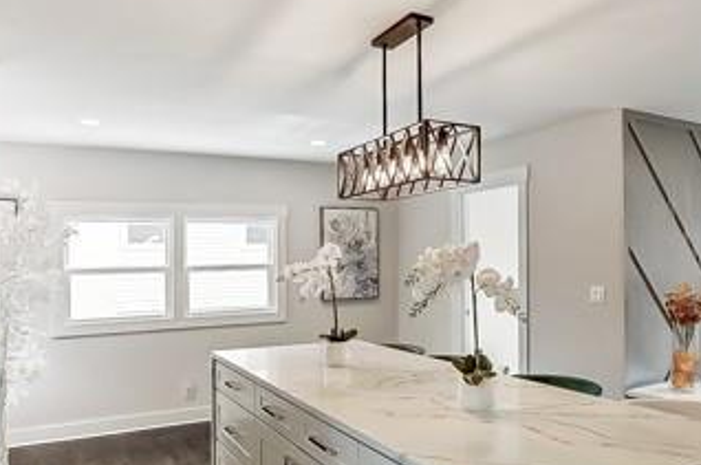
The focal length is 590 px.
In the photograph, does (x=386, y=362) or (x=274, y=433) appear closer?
(x=274, y=433)

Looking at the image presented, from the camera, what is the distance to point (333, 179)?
6116 millimetres

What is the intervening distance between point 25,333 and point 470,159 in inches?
117

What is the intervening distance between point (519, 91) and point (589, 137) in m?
0.90

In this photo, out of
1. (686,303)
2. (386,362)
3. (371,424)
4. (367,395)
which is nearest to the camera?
(371,424)

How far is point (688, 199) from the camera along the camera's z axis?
14.0 feet

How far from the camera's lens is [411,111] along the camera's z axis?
4095 mm

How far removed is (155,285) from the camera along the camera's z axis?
17.6 ft

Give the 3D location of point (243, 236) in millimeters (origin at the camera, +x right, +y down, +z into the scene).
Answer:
(-1001, 53, 5718)

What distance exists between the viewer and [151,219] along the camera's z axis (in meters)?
5.34

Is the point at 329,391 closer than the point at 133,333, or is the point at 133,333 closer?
the point at 329,391

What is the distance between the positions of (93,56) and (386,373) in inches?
83.0

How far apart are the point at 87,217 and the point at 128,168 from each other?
540 millimetres

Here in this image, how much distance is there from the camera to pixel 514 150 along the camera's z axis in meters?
4.81

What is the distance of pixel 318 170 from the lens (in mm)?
6021

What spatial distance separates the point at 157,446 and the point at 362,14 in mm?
3707

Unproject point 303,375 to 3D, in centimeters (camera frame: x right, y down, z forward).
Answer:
(-21, 67, 274)

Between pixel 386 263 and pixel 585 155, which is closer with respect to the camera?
pixel 585 155

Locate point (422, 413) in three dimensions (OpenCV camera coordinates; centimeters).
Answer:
(25, 63, 201)

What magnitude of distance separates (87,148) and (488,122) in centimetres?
332

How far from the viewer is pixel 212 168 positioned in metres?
5.57

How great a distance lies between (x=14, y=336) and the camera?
3.74m

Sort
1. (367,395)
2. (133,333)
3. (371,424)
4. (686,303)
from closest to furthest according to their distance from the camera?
(371,424), (367,395), (686,303), (133,333)
